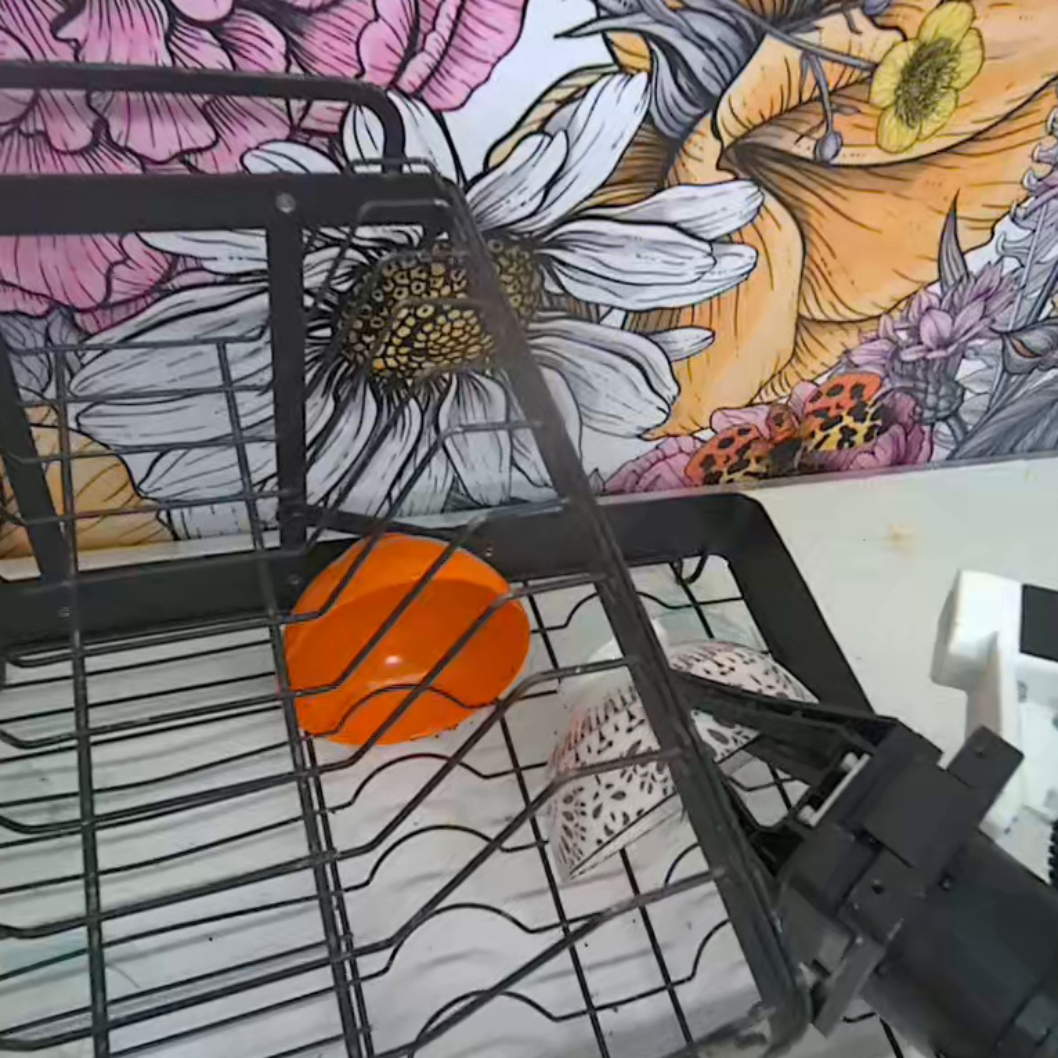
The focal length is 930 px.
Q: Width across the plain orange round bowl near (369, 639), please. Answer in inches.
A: About 4.2in.
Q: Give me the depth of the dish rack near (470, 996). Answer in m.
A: About 0.401m.
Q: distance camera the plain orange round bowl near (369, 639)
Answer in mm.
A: About 406mm.
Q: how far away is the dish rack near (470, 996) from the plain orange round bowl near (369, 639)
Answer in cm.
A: About 15.0cm.
